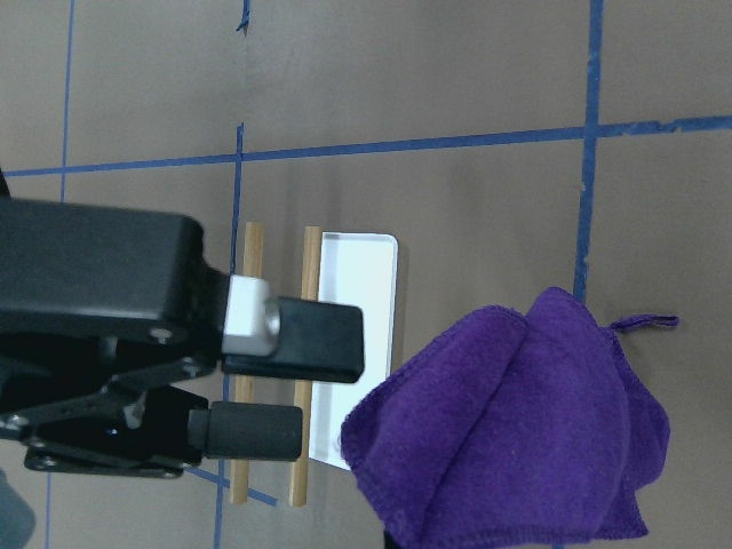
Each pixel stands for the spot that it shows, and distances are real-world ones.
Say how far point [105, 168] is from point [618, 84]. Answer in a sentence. That's roughly 70.9 centimetres.
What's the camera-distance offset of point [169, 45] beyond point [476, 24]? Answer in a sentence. Point [169, 45] is 23.9 centimetres farther back.
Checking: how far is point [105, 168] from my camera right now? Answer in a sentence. It's 80.3 centimetres away.
